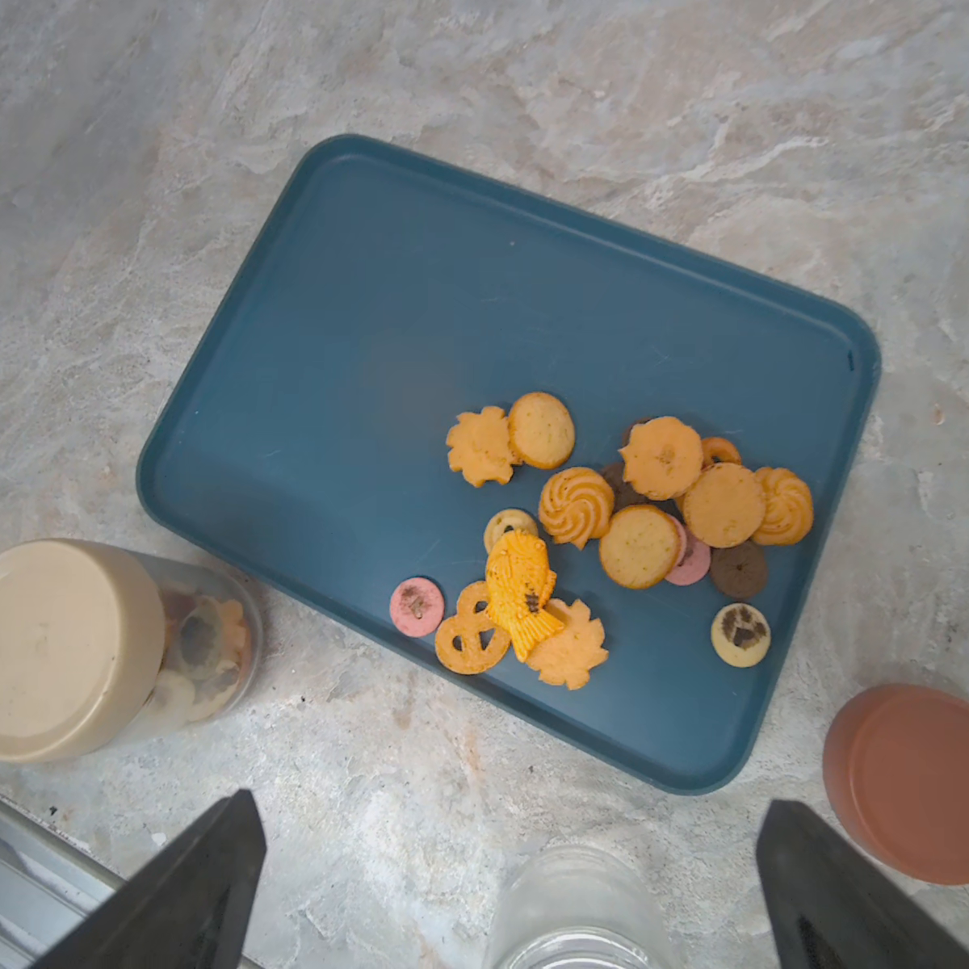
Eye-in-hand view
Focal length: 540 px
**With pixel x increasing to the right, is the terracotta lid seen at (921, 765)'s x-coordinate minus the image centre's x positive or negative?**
Positive.

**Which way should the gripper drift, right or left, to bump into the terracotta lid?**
Right.

